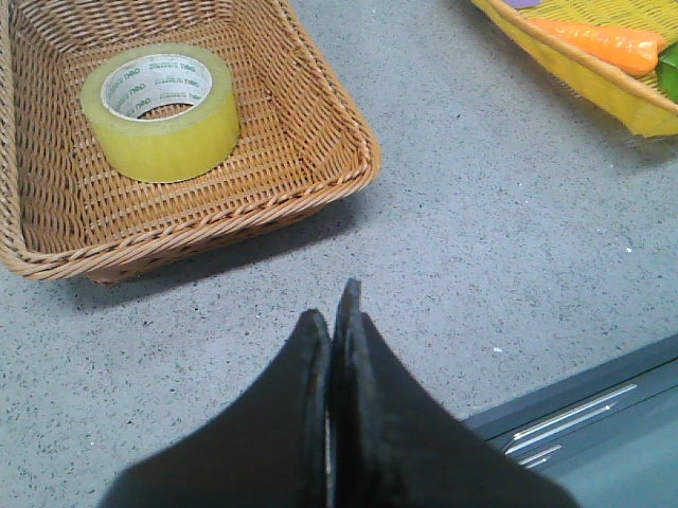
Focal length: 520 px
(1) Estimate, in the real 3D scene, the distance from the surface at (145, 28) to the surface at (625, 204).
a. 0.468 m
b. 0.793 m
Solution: a
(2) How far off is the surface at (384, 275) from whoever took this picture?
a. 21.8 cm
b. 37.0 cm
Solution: b
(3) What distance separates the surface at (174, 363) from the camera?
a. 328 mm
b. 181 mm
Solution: a
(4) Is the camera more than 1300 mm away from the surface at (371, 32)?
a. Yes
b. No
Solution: b
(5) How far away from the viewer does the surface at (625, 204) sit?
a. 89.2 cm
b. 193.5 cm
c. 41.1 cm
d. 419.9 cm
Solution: c
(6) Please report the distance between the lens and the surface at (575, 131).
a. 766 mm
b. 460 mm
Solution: b
